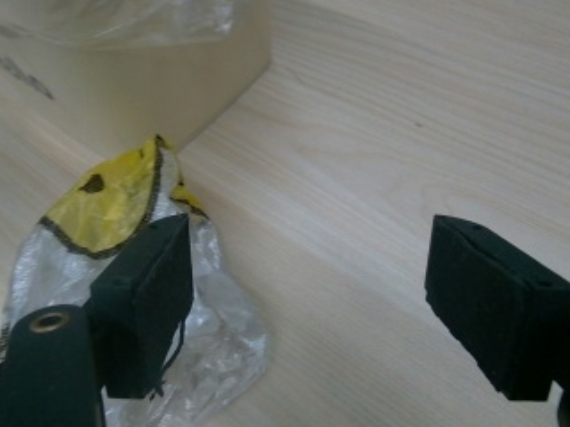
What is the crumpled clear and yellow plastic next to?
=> A cream-coloured container or box.
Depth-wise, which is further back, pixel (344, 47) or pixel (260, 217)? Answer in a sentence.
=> Pixel (344, 47) is further away.
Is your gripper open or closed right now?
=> It's open.
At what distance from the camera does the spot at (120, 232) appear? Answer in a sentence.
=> I'd say 15.0cm.
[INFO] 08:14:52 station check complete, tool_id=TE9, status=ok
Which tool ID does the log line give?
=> The tool ID in the log line is TE9.
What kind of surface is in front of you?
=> It's a pale surface with a light wood grain.
